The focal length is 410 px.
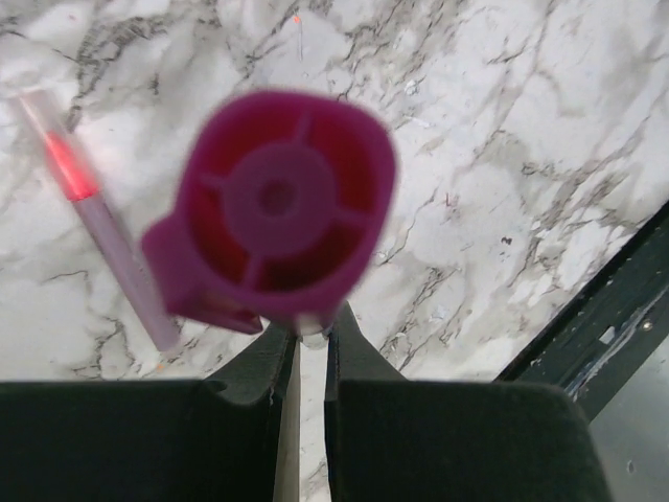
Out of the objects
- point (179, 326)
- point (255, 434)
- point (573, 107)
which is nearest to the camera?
point (255, 434)

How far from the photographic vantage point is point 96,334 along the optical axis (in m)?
0.183

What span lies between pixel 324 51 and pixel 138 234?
0.384 feet

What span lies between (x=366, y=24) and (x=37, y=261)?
0.582ft

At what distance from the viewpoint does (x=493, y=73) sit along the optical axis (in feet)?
0.744

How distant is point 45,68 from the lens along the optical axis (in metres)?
0.148

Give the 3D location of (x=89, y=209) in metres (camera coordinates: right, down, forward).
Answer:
(-0.097, -0.018, 0.159)

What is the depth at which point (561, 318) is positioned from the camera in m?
0.325

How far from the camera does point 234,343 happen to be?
21.2cm

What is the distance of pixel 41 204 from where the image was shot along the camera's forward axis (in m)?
0.160

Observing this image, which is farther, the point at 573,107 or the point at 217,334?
the point at 573,107

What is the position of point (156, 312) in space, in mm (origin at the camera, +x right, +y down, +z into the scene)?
(-83, 26, 187)

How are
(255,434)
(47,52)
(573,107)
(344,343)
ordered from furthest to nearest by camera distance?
1. (573,107)
2. (47,52)
3. (344,343)
4. (255,434)

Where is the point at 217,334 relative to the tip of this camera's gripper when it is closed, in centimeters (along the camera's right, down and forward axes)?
(-5.4, 2.0, 5.7)

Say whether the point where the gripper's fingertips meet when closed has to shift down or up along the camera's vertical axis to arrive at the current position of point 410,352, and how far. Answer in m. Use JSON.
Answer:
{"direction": "down", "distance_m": 0.044}

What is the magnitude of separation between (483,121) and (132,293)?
20.4 centimetres

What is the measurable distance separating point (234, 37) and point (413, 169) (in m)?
0.110

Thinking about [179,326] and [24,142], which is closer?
[24,142]

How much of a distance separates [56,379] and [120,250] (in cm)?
6.9

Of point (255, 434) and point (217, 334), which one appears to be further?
point (217, 334)

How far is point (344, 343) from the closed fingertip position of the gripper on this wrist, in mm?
51

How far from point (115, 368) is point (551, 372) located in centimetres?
32.1

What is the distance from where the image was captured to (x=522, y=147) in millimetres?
251

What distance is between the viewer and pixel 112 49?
0.507 feet

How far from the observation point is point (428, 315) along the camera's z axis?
0.261 metres

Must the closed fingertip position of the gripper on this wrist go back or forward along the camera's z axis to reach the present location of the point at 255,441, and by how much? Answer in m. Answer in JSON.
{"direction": "back", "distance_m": 0.098}

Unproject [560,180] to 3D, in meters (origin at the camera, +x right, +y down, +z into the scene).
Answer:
(0.150, -0.051, 0.274)
